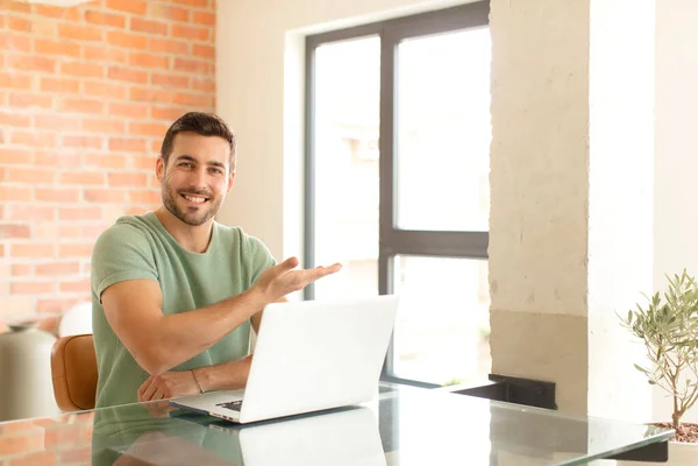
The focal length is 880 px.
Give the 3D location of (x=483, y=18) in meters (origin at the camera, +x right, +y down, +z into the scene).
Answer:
(0.55, -0.87, 3.60)

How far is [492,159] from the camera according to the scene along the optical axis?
269 centimetres

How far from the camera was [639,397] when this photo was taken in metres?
2.65

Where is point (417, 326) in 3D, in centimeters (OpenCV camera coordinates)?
(32, 44, 413)

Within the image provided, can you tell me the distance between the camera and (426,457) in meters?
1.34

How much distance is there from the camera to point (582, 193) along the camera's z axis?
96.3 inches

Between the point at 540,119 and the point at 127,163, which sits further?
the point at 127,163

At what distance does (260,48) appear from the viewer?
438 cm

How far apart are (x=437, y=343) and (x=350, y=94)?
1260mm

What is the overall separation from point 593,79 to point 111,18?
8.47ft

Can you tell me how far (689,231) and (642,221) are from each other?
0.23 metres

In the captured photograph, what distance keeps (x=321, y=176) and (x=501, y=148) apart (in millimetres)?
1804

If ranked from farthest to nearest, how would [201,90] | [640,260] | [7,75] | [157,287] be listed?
[201,90]
[7,75]
[640,260]
[157,287]

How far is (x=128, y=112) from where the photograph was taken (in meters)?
4.25

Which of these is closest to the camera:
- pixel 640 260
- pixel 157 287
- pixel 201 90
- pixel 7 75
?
pixel 157 287

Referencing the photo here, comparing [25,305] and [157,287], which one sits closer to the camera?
[157,287]

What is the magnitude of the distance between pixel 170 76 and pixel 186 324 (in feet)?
8.49

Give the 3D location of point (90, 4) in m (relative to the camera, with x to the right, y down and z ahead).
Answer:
(-1.21, -1.07, 4.13)

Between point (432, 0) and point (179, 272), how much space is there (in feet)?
5.94

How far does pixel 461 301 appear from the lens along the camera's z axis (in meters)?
4.01

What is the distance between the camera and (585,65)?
2.44 metres

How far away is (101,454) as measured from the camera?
133 centimetres

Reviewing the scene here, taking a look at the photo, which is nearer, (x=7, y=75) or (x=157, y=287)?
(x=157, y=287)
